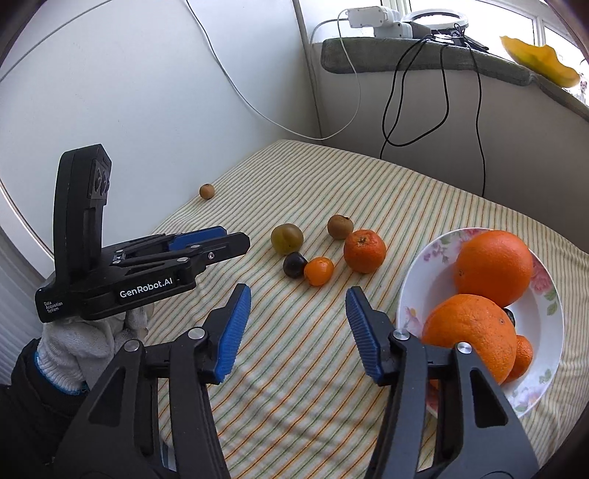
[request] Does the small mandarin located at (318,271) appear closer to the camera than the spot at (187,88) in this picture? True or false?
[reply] true
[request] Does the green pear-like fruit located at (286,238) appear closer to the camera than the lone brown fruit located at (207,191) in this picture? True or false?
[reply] true
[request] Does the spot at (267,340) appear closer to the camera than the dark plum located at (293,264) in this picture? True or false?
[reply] true
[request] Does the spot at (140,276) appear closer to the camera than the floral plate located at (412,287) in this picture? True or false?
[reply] true
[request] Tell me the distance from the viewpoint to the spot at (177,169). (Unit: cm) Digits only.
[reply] 33.1
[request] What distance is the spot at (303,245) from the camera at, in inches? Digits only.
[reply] 9.7
